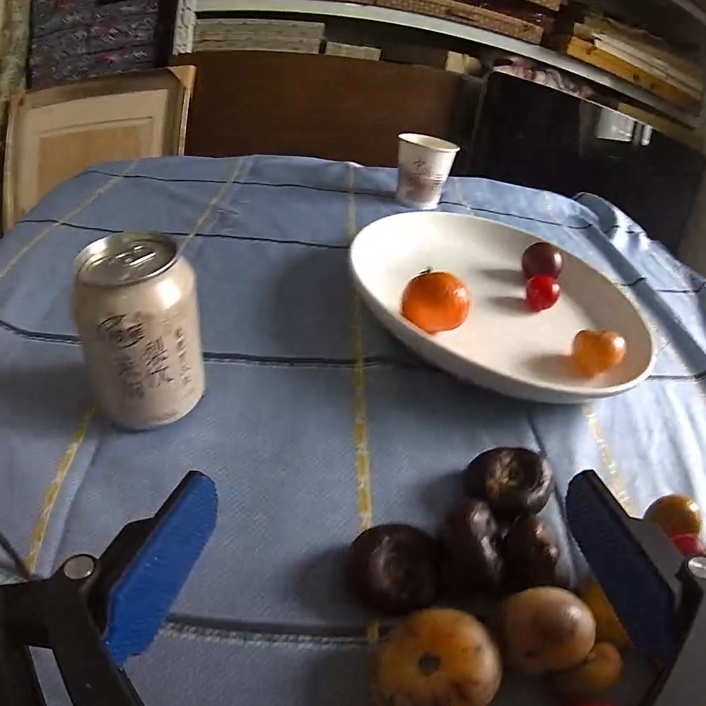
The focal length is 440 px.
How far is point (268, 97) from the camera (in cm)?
109.1
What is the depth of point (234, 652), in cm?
13.5
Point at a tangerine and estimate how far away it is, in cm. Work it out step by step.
Position in the image: (437, 301)
Endpoints: (402, 298), (470, 308)
Size in pixels = sqrt((470 - 402)**2 + (308 - 298)**2) = 69 px
Physical size ~ 4.7 cm
Distance from the camera = focal length * physical size / size in pixels = 440 * 4.7 / 69 = 30.0 cm
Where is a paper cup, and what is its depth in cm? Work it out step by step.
Position in the image: (426, 169)
Endpoints: (397, 165), (447, 179)
Size in pixels = sqrt((447 - 397)**2 + (179 - 165)**2) = 52 px
Physical size ~ 6.3 cm
Distance from the camera = focal length * physical size / size in pixels = 440 * 6.3 / 52 = 53.3 cm
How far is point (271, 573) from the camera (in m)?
0.17
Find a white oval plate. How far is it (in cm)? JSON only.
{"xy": [604, 286], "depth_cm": 38.6}
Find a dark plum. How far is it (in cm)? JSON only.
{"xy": [541, 258], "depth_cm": 38.2}
